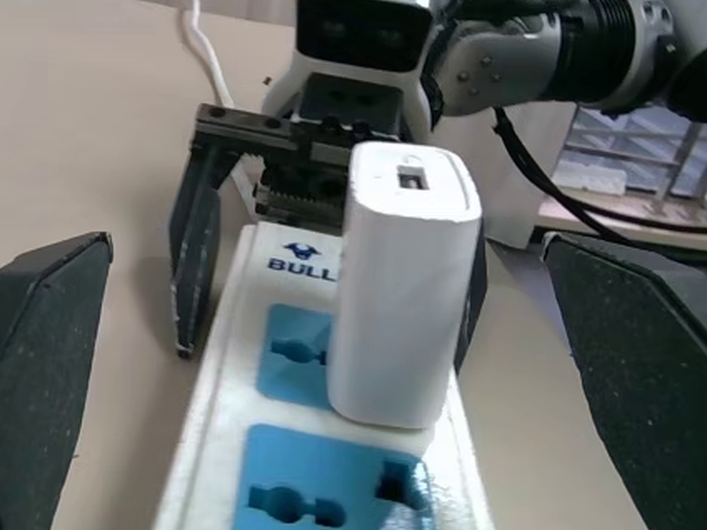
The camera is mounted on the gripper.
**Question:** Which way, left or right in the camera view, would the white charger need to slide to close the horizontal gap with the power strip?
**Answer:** Left.

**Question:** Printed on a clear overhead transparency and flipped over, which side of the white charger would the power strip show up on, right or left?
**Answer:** Right.

